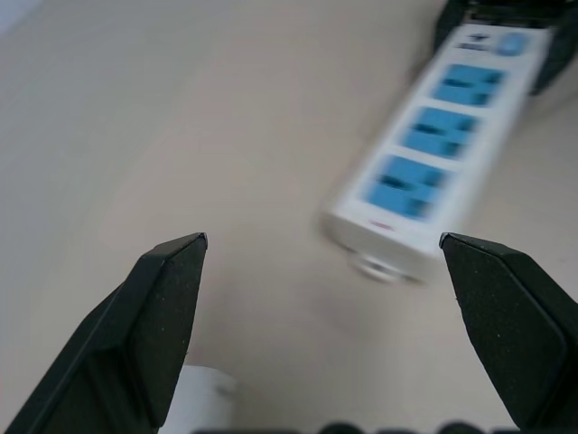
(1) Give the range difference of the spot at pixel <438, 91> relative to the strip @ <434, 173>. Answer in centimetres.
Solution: ~3.1 cm
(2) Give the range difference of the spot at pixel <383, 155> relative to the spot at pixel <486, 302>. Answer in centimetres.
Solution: ~12.0 cm
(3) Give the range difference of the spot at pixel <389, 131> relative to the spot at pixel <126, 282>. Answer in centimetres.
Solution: ~14.1 cm
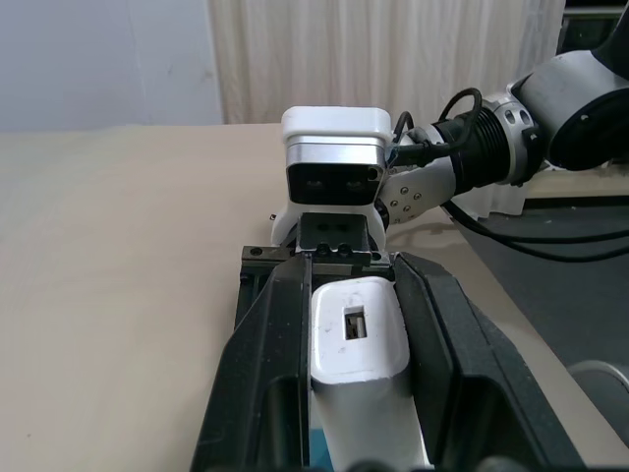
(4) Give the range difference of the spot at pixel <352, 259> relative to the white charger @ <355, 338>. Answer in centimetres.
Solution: ~12.2 cm
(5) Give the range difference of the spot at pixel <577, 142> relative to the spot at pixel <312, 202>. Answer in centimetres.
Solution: ~3.7 cm
